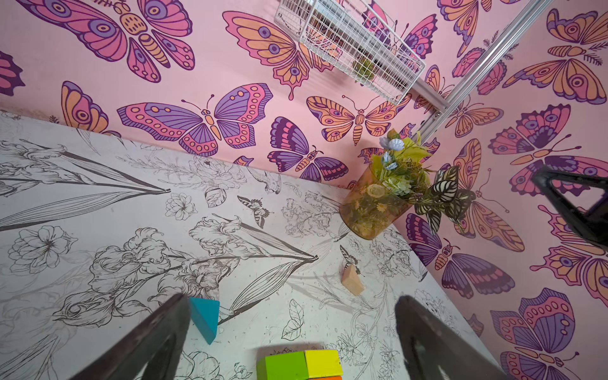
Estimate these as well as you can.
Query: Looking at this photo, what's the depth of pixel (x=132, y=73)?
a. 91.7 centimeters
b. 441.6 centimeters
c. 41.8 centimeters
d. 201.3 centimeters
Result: c. 41.8 centimeters
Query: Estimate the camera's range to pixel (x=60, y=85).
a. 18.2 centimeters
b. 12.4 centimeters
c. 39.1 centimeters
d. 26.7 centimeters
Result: c. 39.1 centimeters
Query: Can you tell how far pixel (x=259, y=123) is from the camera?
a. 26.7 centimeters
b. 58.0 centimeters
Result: b. 58.0 centimeters
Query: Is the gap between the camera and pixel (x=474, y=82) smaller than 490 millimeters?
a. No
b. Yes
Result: a. No
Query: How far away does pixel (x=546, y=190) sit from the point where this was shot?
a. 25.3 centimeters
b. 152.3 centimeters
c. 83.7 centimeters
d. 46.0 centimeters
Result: a. 25.3 centimeters
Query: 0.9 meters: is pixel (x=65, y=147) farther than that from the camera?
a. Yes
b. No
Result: b. No
